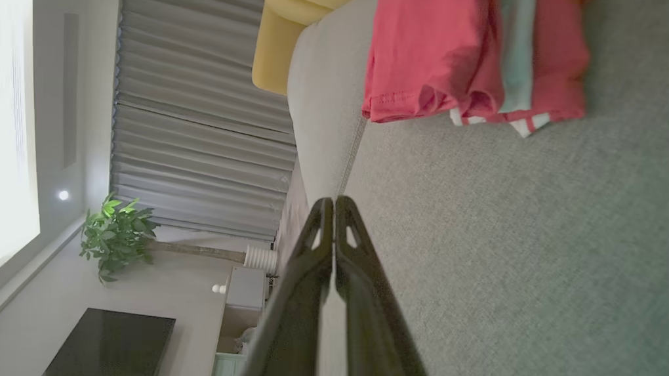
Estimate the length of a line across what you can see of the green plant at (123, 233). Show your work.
Physical span ≈ 67.2 cm
Opposite edges: (94, 257), (151, 211)
Apparent span = √((151 − 94)² + (257 − 211)²) = 73 px
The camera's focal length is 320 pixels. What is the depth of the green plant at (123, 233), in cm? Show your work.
Distance from the camera = focal length × physical span ÷ apparent span = 320 × 67.2 ÷ 73 = 294.6 cm
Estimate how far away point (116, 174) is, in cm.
369.5
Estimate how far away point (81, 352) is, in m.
2.271
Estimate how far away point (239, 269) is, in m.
3.138
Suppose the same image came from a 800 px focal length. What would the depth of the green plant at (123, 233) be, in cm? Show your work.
Distance from the camera = focal length × physical span ÷ apparent span = 800 × 67.2 ÷ 73 = 736.4 cm
